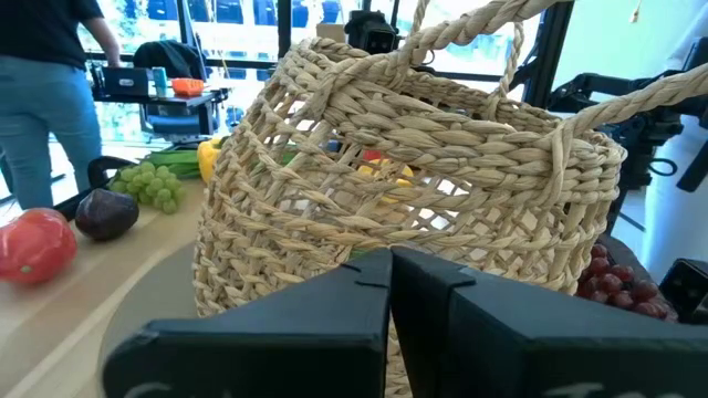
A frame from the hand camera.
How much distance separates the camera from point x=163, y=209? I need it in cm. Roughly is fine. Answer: Depth: 53cm.
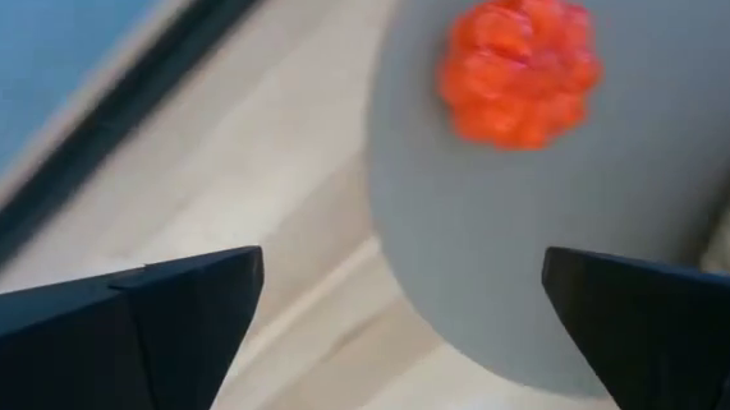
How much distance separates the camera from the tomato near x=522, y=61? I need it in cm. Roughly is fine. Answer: Depth: 19cm.
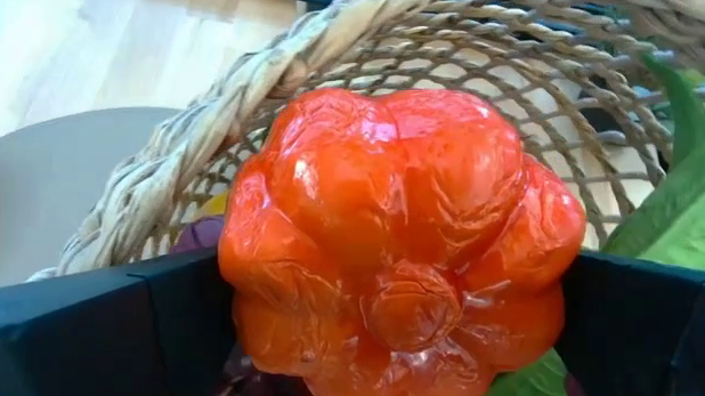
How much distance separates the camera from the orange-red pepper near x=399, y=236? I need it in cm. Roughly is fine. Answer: Depth: 7cm.
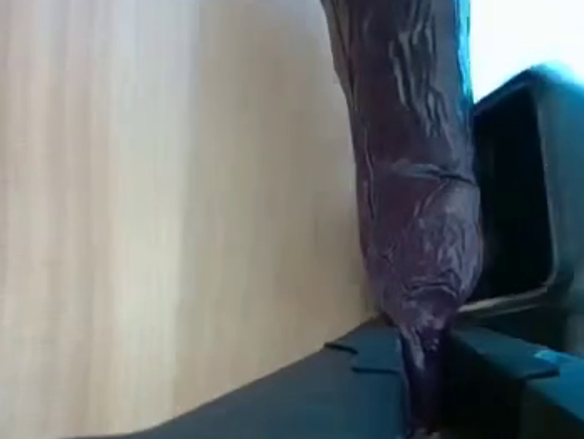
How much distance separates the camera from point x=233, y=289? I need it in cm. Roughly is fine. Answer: Depth: 13cm.
